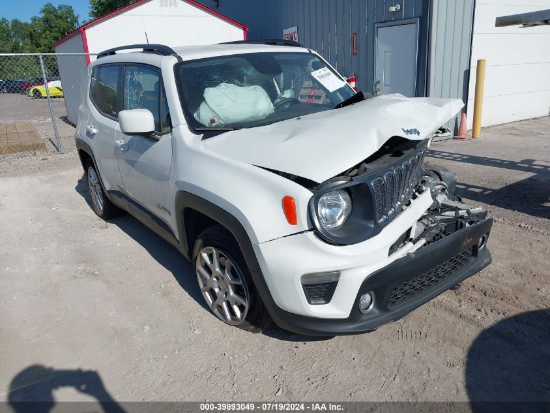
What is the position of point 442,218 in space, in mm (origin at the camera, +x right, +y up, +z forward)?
(1163, -81, 3159)

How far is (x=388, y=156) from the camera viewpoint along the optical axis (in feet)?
9.67

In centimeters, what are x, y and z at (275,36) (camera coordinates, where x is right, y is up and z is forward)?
(1, 560, 1500)

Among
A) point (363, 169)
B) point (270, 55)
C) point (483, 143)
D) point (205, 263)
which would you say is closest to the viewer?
point (363, 169)

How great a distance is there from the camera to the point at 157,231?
3.98 metres

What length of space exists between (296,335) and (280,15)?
13.1 m

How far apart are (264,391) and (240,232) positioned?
97 centimetres

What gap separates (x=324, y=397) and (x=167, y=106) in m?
2.34

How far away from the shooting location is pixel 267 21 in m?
15.1

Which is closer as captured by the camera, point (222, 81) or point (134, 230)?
point (222, 81)

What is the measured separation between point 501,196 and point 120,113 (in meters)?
4.59

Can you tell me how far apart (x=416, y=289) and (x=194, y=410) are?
1.51 metres

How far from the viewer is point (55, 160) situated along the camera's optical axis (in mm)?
9184

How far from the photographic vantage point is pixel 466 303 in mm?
3419

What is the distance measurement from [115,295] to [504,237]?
3.72 m

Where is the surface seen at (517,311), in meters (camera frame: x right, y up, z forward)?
(1.74, -0.76, 3.28)

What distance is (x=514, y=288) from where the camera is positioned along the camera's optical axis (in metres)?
3.58

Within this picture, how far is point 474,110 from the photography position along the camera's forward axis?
9.68 meters

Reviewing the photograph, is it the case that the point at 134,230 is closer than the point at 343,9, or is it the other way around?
the point at 134,230

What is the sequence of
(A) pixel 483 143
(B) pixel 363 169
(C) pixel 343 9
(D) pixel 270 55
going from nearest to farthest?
1. (B) pixel 363 169
2. (D) pixel 270 55
3. (A) pixel 483 143
4. (C) pixel 343 9

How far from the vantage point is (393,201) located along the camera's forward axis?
2698 millimetres

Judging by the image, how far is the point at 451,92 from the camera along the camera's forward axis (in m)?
9.68

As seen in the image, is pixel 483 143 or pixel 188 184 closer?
pixel 188 184
